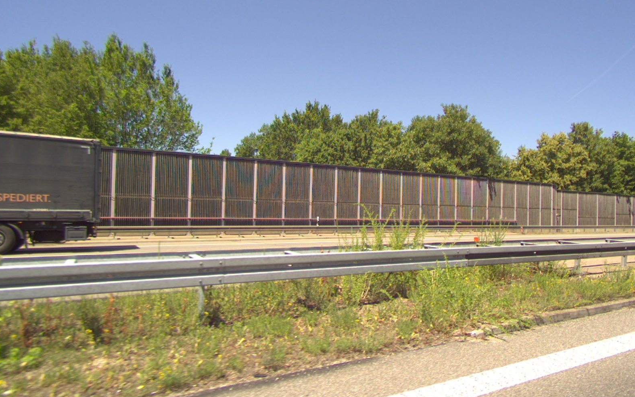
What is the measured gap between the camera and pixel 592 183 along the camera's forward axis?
154 ft

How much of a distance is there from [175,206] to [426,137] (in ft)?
78.3

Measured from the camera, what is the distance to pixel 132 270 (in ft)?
13.8

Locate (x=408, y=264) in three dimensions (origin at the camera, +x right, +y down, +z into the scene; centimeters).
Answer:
(135, 95, 588)

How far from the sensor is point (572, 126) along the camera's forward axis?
48946mm

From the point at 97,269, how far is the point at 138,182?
12.3 metres

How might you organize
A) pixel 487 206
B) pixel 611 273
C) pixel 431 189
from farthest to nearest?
pixel 487 206 > pixel 431 189 > pixel 611 273

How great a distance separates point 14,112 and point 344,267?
2356 centimetres

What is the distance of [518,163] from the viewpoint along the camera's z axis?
157 feet

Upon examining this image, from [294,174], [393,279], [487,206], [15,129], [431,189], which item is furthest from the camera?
[487,206]

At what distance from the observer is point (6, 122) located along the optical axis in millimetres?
19857

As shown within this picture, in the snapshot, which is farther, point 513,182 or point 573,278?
point 513,182

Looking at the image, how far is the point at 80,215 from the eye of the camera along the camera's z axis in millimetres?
14315

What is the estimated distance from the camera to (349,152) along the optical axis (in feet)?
142

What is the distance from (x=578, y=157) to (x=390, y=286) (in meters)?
51.9

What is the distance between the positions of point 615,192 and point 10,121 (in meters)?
59.4

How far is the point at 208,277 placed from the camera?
4.51 m

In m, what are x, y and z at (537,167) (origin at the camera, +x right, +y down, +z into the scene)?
(26.06, -3.50, 46.70)

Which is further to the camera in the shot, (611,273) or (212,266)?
(611,273)

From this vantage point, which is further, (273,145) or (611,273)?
(273,145)

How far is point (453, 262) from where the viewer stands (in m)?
6.30

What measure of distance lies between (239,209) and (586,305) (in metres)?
21.1

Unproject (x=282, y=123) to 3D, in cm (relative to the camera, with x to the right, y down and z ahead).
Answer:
(-599, -1216, 6782)
